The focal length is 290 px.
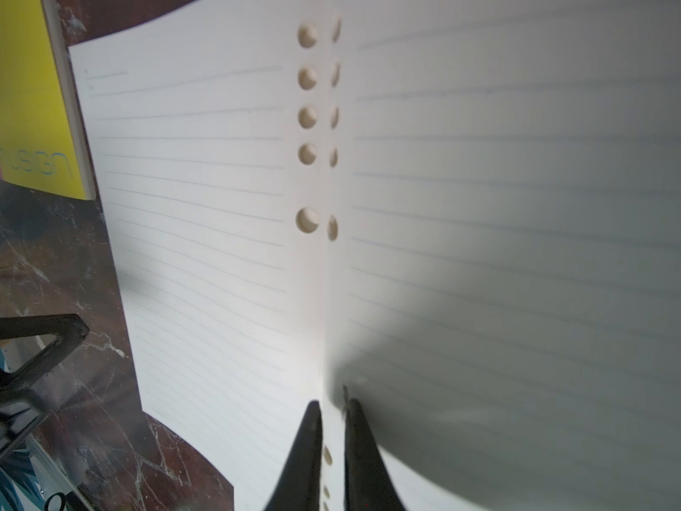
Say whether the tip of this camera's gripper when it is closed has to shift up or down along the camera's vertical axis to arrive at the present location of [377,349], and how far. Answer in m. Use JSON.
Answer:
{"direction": "up", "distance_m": 0.020}

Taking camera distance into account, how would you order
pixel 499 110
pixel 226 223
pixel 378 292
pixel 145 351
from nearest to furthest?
pixel 499 110 < pixel 378 292 < pixel 226 223 < pixel 145 351

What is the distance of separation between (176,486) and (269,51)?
28.1cm

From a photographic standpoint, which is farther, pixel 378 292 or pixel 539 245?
pixel 378 292

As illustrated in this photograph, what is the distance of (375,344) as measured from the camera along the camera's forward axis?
0.096m

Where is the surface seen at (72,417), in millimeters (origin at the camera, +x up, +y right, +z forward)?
(-173, -305, 318)

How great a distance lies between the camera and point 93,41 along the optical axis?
0.417ft

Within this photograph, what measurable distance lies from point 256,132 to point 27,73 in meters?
0.178

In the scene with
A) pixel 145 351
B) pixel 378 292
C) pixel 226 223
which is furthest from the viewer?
pixel 145 351

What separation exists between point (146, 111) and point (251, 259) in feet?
0.255

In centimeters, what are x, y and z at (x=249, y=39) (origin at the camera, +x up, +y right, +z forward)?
(6.2, -2.8, 8.6)

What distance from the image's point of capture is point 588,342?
2.68 inches

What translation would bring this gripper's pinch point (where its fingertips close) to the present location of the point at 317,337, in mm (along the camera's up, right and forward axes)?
(21, -6, 11)

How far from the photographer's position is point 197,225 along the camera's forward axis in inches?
4.70

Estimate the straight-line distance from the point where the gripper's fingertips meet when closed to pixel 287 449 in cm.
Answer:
5.5

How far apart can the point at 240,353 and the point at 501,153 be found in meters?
0.121

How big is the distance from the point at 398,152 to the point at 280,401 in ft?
0.352

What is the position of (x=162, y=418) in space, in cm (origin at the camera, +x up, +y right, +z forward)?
(-10.6, -12.4, 19.7)

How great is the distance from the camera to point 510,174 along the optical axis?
0.063 metres

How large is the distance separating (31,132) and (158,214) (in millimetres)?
130

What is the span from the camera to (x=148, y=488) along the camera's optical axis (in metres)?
0.252

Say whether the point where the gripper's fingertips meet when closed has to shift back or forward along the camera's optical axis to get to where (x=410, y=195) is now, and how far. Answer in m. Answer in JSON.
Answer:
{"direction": "back", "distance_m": 0.021}

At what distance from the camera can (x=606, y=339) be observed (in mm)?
66

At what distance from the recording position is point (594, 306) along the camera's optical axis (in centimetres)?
6.5

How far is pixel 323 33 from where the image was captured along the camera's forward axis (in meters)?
0.075

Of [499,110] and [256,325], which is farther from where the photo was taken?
[256,325]

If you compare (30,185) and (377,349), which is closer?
(377,349)
